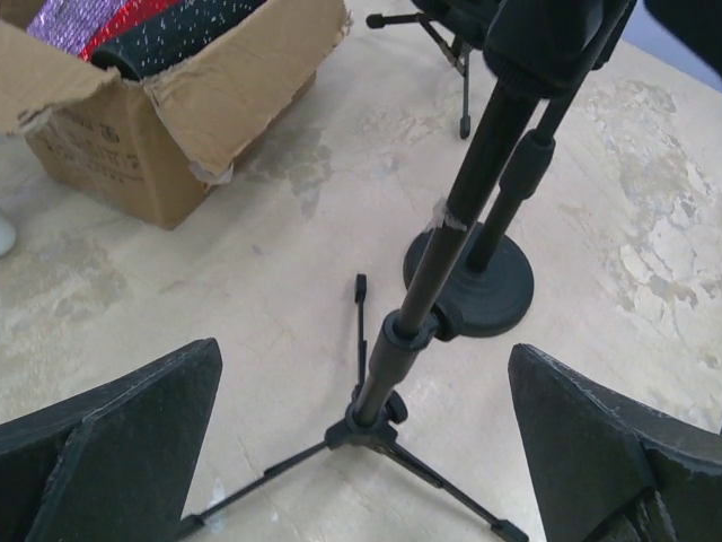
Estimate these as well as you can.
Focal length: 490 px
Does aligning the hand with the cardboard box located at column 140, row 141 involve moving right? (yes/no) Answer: no
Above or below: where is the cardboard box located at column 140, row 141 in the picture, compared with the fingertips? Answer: In the picture, the cardboard box located at column 140, row 141 is above the fingertips.
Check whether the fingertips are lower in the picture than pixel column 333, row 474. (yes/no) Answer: No.
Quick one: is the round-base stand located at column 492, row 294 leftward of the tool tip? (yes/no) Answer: no
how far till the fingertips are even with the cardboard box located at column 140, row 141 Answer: 19.1 cm from the fingertips.
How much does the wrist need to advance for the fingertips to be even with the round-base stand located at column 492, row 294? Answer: 16.8 cm more.
